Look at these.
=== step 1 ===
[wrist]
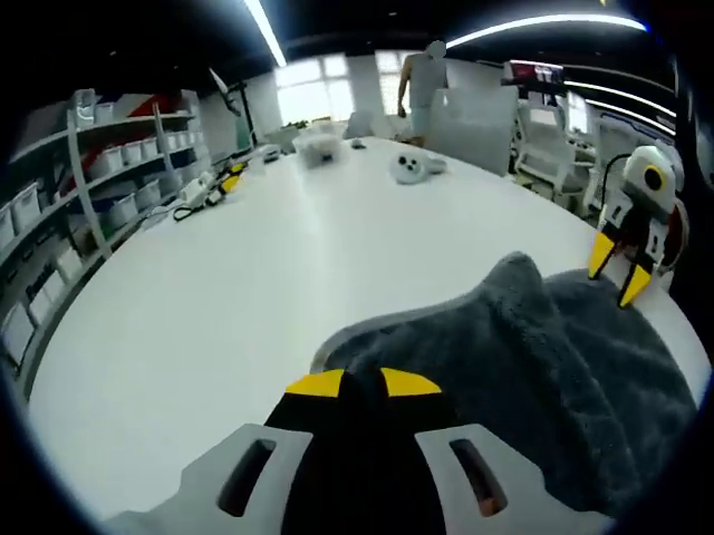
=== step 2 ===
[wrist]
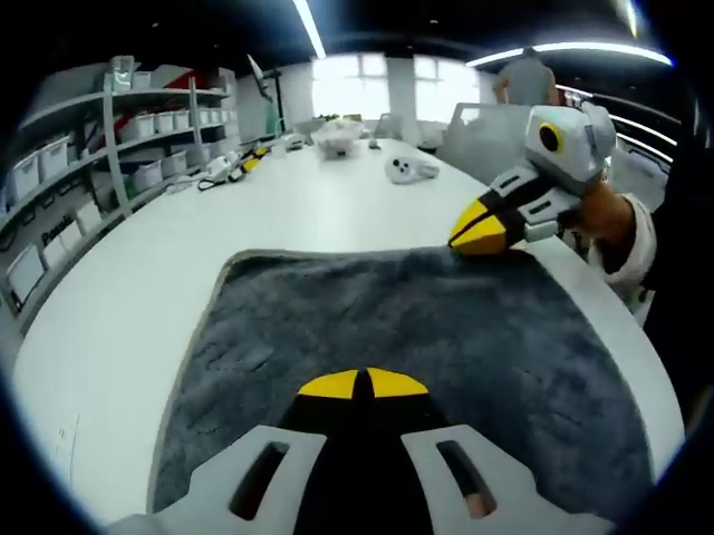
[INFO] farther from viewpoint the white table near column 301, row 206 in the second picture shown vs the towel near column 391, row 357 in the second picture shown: the white table
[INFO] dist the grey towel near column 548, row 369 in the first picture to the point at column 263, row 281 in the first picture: 0.24 m
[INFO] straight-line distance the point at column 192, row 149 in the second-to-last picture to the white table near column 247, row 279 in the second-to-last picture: 4.49 m
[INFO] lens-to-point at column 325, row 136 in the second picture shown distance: 0.68 m
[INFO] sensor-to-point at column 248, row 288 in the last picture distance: 0.19 m
